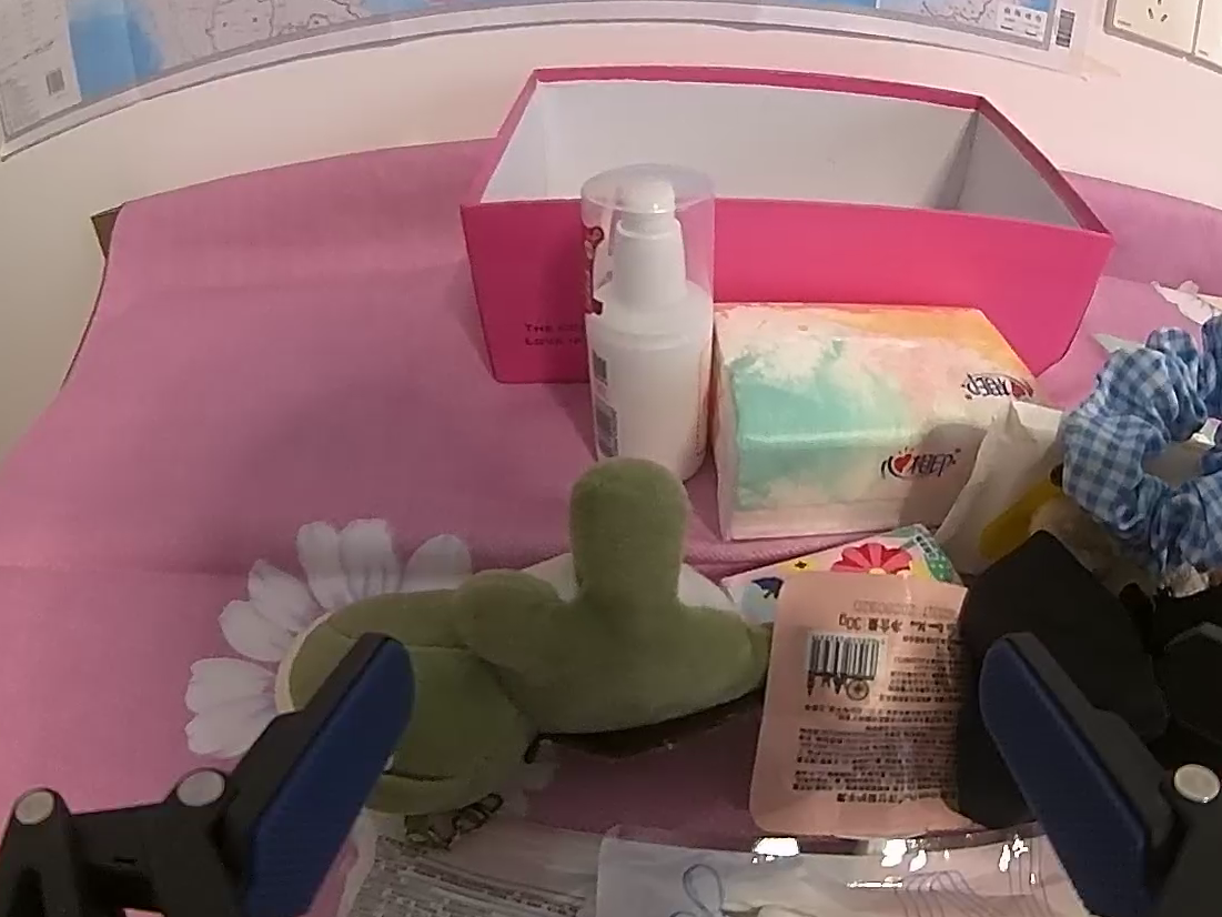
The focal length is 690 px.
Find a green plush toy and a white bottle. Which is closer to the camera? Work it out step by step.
Green plush toy: at (513, 661), depth ≈ 14.8 cm
White bottle: at (649, 340), depth ≈ 22.3 cm
Compare the depths: 14.8 < 22.3
Closer: green plush toy
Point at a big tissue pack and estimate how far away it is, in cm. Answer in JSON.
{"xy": [852, 420], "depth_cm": 21.6}
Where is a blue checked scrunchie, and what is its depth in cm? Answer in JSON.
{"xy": [1154, 395], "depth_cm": 17.0}
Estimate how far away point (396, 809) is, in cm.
14.0
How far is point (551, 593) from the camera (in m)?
0.15
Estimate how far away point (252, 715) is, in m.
0.18
